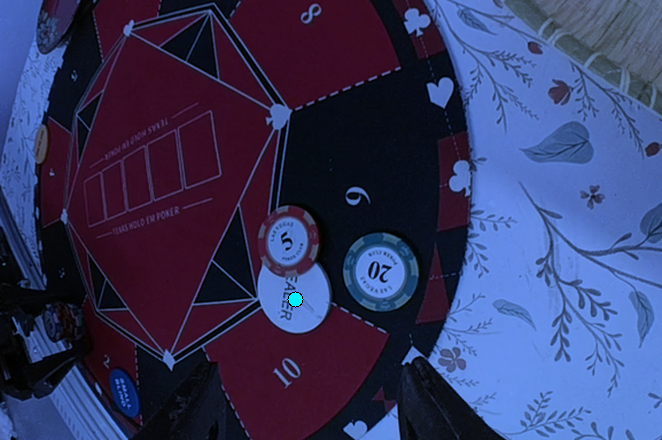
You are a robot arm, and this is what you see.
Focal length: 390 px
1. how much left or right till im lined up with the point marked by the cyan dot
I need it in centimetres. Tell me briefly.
Roughly 0.7 cm to the left.
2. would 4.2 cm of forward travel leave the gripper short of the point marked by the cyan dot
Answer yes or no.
Yes.
